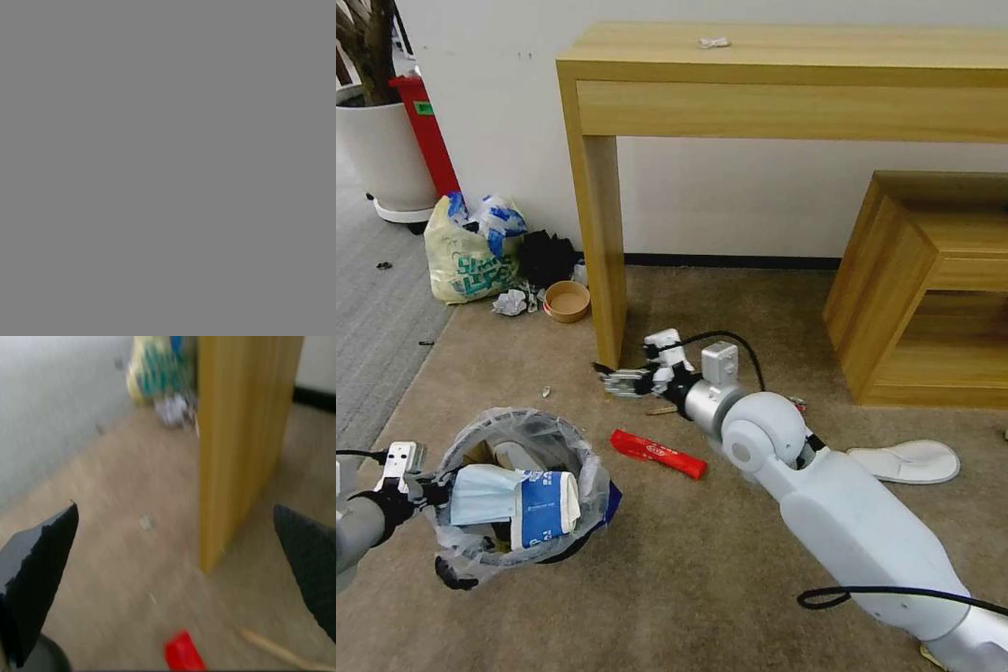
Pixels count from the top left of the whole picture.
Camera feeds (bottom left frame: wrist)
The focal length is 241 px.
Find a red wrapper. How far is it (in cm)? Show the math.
Position in the image: (184, 650)
Endpoints: (167, 664), (196, 649)
Span in pixels = sqrt((196 - 167)^2 + (664 - 649)^2) = 33 px
Physical span ≈ 5.7 cm
Depth = focal length * physical span / span in pixels = 241 * 5.7 / 33 = 41.6 cm
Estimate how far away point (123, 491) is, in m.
0.74
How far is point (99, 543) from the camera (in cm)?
62.6
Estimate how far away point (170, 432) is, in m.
0.89
